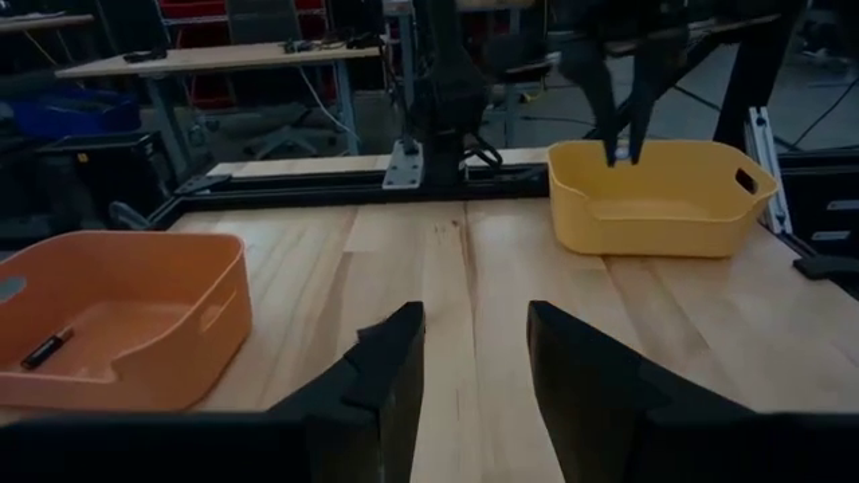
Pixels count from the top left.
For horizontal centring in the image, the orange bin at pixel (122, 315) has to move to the right.
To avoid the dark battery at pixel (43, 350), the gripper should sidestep right.
